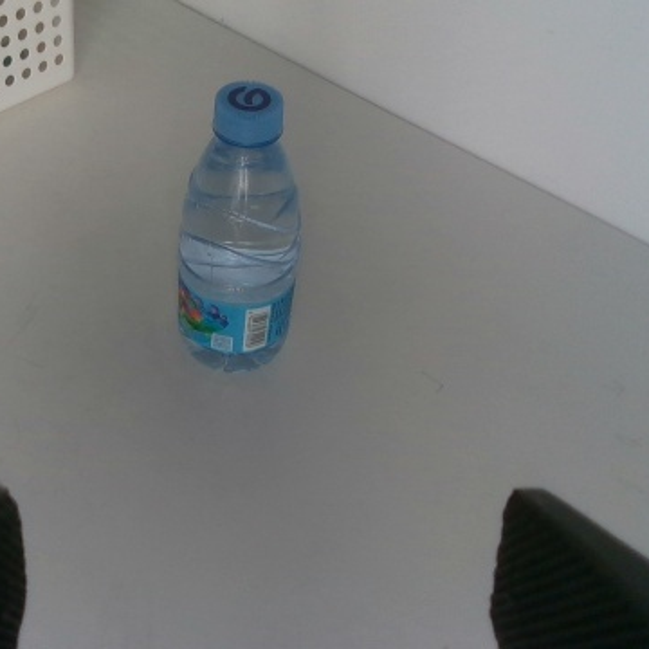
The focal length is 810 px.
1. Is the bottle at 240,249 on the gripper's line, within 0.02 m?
no
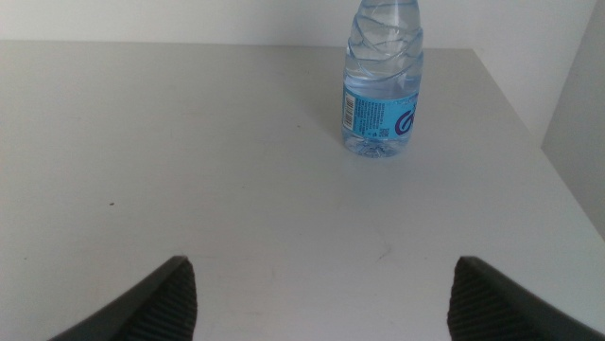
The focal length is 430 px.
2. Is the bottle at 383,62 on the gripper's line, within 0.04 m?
no
